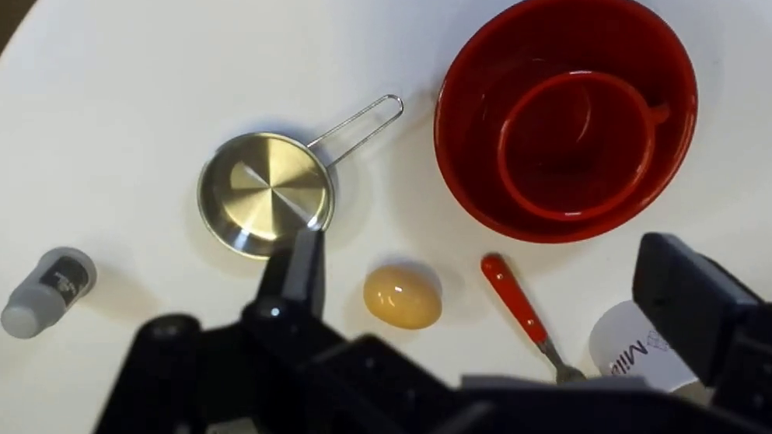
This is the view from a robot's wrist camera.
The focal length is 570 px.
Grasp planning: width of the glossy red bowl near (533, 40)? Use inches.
6.4

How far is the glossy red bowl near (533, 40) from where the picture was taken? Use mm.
375

